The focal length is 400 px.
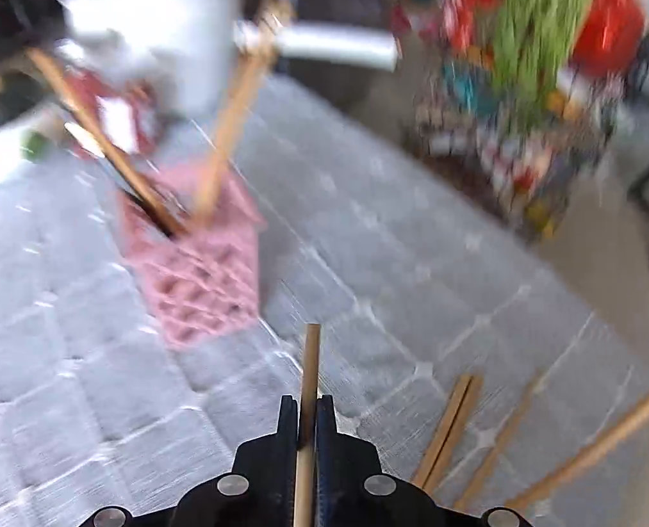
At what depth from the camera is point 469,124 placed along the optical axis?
587 millimetres

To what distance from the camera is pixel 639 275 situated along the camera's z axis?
94.5 centimetres

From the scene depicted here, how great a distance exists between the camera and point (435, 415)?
0.246 metres

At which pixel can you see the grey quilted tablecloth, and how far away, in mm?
[66,381], 221 mm

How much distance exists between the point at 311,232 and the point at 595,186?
4.679 ft

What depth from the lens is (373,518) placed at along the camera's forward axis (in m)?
0.065

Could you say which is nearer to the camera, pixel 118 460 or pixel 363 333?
pixel 118 460

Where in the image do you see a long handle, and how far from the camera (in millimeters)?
(331,44), 451 millimeters

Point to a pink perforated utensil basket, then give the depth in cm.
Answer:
(201, 272), 21.4 cm

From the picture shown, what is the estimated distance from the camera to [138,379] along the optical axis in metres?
0.234

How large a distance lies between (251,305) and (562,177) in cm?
61.0

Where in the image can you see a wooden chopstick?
[310, 362]

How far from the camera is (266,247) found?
0.328 metres

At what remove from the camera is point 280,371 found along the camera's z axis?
10.03 inches

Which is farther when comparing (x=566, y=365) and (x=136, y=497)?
(x=566, y=365)

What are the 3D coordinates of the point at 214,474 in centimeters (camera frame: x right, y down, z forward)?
(-6.5, 12.2, 20.1)

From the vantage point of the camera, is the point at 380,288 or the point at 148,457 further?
the point at 380,288

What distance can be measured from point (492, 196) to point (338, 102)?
0.579 meters

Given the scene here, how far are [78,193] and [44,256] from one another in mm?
86

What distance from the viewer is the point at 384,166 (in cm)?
43.1

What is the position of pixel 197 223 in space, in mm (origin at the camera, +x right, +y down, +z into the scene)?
(-78, -26, 236)
